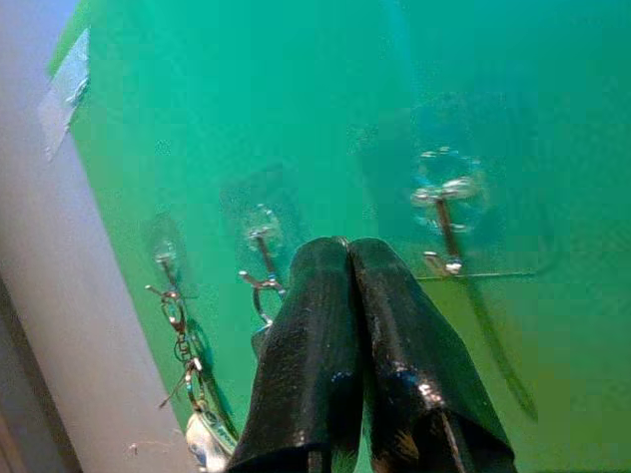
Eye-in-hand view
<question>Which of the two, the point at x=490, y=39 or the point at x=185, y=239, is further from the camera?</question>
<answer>point at x=185, y=239</answer>
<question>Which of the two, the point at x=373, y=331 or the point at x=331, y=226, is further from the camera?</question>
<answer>point at x=331, y=226</answer>
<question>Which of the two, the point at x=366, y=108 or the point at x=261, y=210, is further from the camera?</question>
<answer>point at x=261, y=210</answer>
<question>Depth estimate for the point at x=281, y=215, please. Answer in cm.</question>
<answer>16.2</answer>
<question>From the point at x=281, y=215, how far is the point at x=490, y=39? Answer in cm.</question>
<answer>9.5</answer>
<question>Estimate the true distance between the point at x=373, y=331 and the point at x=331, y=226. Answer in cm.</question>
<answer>8.0</answer>
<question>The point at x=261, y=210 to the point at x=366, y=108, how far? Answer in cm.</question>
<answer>6.7</answer>
